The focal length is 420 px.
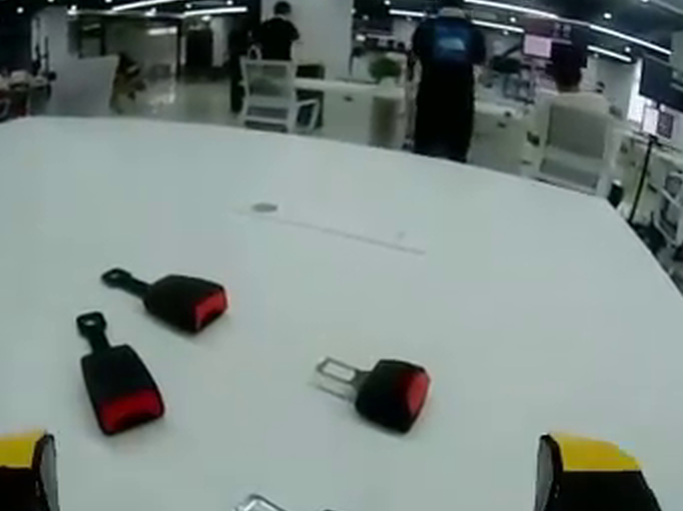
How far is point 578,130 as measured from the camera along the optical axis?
2046mm

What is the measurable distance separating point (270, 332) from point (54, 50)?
6565 mm

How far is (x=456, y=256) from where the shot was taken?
587 millimetres

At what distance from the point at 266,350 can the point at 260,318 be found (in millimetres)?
49

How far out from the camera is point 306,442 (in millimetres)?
278

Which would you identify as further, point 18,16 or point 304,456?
point 18,16

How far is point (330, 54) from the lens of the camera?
4899 millimetres

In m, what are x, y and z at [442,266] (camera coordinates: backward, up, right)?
(-0.553, -0.014, 0.135)

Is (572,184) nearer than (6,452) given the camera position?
No

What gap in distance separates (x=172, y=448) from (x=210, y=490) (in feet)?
0.144

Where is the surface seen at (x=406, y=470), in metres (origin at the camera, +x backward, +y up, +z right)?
(-0.265, -0.147, 0.049)

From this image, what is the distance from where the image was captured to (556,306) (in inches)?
19.25

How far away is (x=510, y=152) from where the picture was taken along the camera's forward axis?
286.3 cm

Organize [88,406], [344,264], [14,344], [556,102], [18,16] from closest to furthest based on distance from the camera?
[88,406] → [14,344] → [344,264] → [556,102] → [18,16]

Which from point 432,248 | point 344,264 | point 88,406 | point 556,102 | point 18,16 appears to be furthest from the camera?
point 18,16

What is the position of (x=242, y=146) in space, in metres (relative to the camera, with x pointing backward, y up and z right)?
(-1.063, 0.288, -0.254)

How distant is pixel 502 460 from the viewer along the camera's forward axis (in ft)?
0.902

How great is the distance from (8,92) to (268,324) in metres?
5.328

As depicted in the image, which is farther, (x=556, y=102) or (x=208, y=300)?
(x=556, y=102)

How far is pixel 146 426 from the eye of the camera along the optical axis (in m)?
0.264

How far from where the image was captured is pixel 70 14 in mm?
4631

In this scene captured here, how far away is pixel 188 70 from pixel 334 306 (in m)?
5.814

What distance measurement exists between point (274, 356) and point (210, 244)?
235mm
